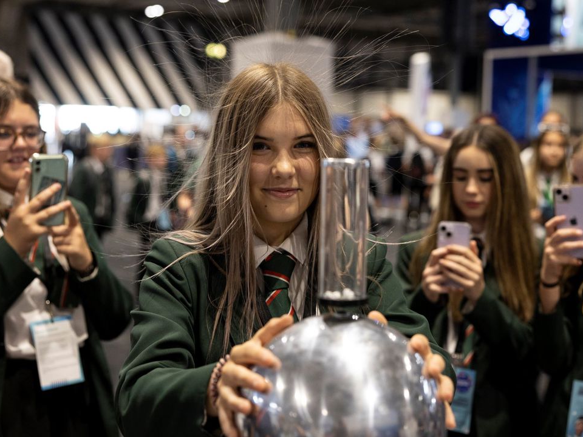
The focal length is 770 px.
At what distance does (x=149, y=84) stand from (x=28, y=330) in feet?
77.2

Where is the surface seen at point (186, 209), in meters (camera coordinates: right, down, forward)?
(-0.58, -0.05, 4.25)

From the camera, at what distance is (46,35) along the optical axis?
2304 cm

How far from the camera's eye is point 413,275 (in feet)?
8.55

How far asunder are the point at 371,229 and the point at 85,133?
14.6 metres

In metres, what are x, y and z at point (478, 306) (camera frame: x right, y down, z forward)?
(0.56, 0.26, 2.27)

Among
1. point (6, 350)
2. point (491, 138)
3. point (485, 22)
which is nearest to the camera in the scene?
point (6, 350)

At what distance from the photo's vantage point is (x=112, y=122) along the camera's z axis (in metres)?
24.6

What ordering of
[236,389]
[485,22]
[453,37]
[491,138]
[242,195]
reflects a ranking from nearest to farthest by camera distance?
[236,389], [242,195], [491,138], [453,37], [485,22]

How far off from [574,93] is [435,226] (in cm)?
2759

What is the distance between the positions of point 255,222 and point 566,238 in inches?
42.8

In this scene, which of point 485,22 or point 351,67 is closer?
point 351,67

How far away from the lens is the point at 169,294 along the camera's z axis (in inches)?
53.7

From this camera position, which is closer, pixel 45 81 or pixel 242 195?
pixel 242 195

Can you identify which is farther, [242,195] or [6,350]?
[6,350]

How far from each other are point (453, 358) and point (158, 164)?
119cm

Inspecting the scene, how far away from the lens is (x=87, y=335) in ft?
7.49

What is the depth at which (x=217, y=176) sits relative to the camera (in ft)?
4.65

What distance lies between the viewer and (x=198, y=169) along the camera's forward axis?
4.94 ft

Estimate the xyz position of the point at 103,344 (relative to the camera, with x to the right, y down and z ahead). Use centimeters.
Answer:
(-147, 99, 605)

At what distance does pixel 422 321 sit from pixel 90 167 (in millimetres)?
7510

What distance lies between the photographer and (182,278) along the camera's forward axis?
138 cm

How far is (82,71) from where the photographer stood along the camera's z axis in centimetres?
2392
